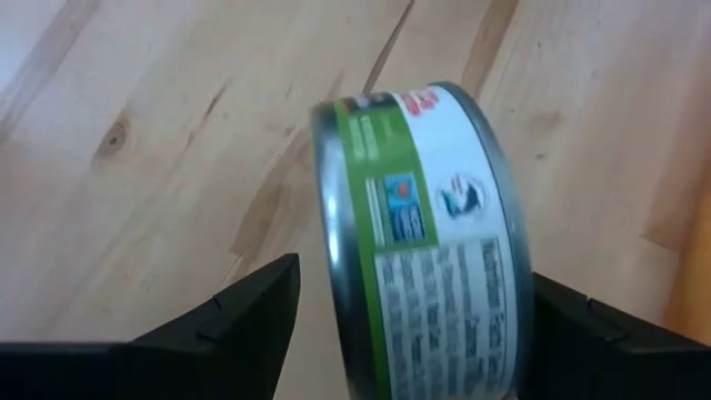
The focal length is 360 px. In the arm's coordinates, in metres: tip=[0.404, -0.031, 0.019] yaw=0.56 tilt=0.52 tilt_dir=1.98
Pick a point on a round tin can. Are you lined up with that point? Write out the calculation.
Round tin can: pixel (428, 250)
Spot straight below the gripper: (391, 266)
Gap right in the picture ≈ -0.001 m
Gap up in the picture ≈ 0.003 m
Picture right, in the arm's axes = (cos(yaw), sin(yaw)) = (cos(0.56), sin(0.56)) = (0.847, 0.531)
Picture up, in the arm's axes = (-sin(yaw), cos(yaw)) = (-0.531, 0.847)
Move = gap right × picture right + gap up × picture up = -0.001 × (0.847, 0.531) + 0.003 × (-0.531, 0.847) = (-0.002, 0.002) m
Target = tip + move = (0.404, -0.031) + (-0.002, 0.002) = (0.402, -0.029) m
Length of the move = √((-0.002)² + 0.002²) = 0.003 m
Lined up (within 0.02 m)? 0.003 < 0.02, so yes
